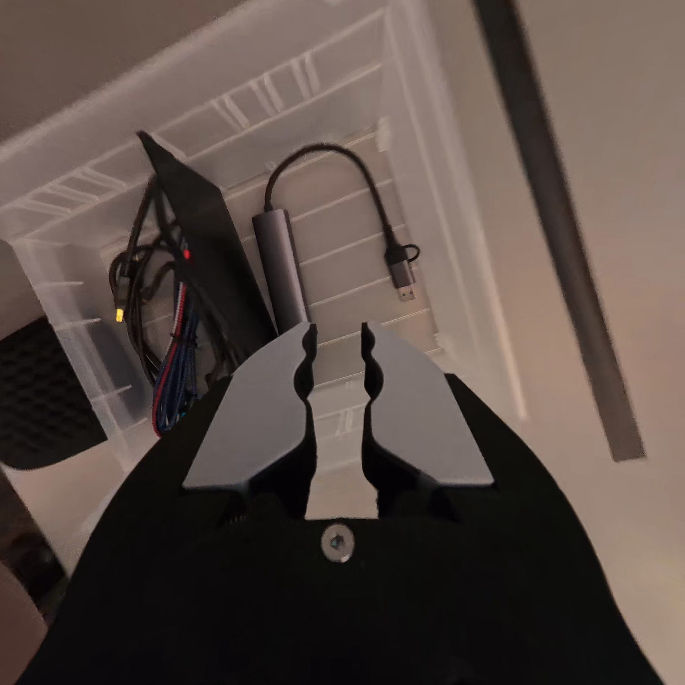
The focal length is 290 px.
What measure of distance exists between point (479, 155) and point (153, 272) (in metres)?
0.28

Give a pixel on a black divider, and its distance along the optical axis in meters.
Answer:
[207,229], 0.186 meters

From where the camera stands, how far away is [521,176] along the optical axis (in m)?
0.21

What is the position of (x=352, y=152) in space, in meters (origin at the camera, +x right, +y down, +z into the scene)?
(0.008, -0.144, 0.218)

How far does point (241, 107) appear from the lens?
0.16m

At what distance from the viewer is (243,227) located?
23.8 cm

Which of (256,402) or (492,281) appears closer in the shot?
(256,402)

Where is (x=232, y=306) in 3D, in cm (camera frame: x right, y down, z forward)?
(-7.1, -2.3, 18.6)

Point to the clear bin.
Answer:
[463,222]

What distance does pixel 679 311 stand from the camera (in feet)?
0.71

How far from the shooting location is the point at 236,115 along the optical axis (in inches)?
6.45

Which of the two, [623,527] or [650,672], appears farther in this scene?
[623,527]

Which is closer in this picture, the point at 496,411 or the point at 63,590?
the point at 496,411

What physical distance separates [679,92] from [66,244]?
45.4 centimetres

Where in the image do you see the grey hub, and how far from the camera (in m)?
(282, 267), 0.227 m

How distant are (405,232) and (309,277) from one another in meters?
0.08

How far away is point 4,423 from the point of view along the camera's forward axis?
11.09 inches

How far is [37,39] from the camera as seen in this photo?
229 mm

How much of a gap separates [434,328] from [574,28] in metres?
0.21

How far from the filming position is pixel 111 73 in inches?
8.97
